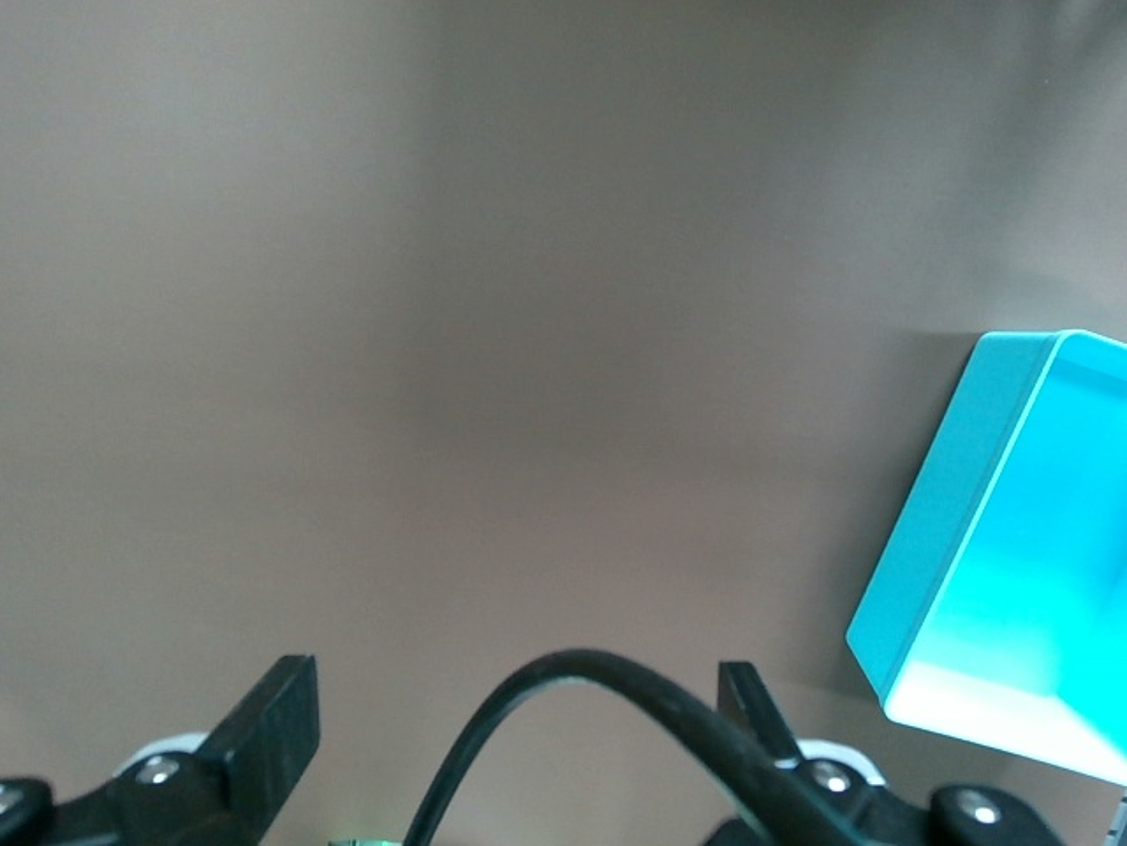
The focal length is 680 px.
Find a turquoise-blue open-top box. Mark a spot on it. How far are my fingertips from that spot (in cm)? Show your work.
Where the fingertips would meet: at (523, 674), depth ~ 16.4 cm
Turquoise-blue open-top box: at (988, 633), depth ~ 58.8 cm
Forward = object depth - fingertip depth = 58.8 - 16.4 = 42.4 cm
Right of the fingertips ~ 37.7 cm
Down from the fingertips ~ 12.1 cm
Distance = sqrt(forward**2 + right**2 + down**2) = sqrt(42.4**2 + 37.7**2 + 12.1**2) = 58.0 cm
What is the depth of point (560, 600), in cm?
57.1
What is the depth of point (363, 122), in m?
0.48
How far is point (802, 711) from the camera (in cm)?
60.0
